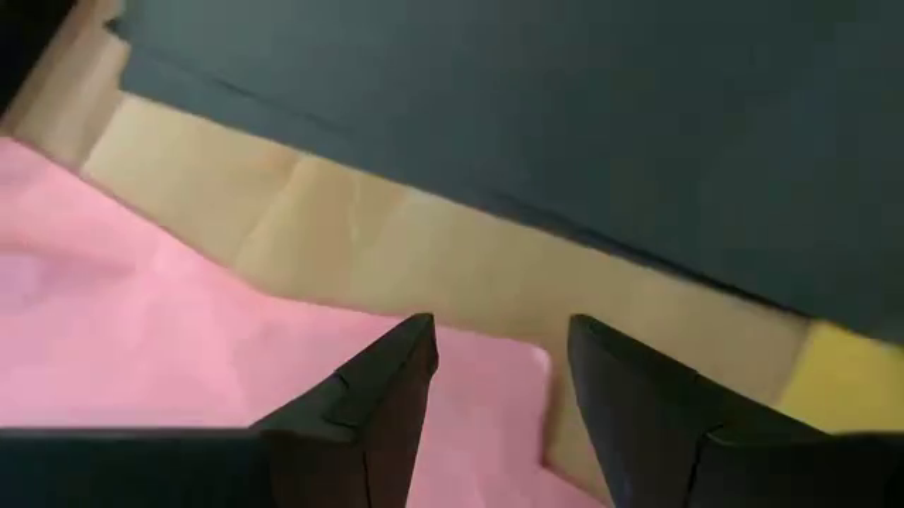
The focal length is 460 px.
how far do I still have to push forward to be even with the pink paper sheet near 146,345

approximately 5.0 centimeters

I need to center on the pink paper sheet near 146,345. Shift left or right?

left

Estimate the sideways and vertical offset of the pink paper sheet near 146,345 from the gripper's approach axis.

12.5 centimeters to the left, then 3.2 centimeters down

